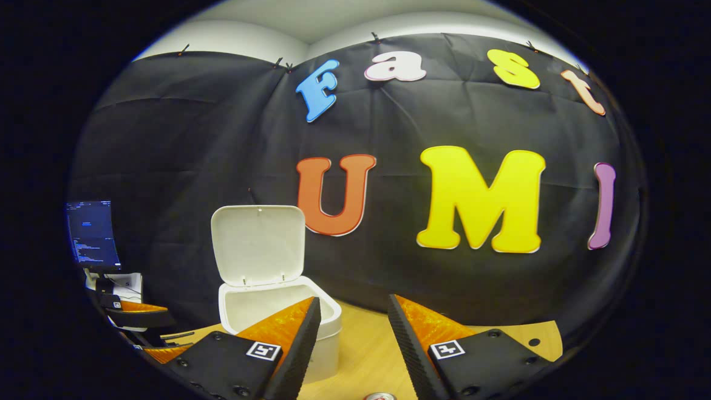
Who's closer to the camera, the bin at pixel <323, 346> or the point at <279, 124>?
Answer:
The bin at pixel <323, 346>, I think.
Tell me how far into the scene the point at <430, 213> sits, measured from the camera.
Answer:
48 cm from the camera.
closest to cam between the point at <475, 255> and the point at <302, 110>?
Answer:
The nearer one is the point at <475, 255>.
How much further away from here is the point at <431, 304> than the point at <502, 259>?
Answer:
My estimate is 10 cm.
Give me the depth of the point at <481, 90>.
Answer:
It's 41 cm away.
